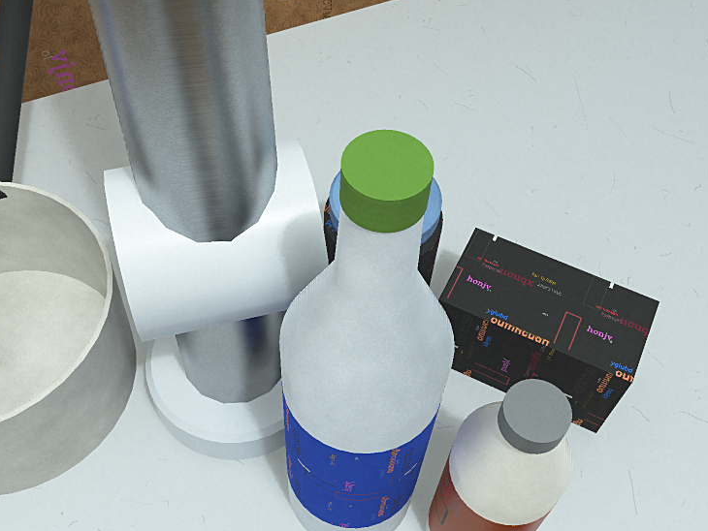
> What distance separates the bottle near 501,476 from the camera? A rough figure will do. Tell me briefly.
Its depth is about 38 centimetres.
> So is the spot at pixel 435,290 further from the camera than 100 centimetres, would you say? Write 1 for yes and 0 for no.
0
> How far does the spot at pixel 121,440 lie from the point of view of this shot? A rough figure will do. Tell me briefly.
Roughly 53 centimetres.
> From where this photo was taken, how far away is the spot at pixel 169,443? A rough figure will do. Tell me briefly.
It's 53 centimetres away.
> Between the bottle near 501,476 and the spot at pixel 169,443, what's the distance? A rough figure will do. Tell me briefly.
About 24 centimetres.
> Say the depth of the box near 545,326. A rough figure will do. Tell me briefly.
50 centimetres from the camera.
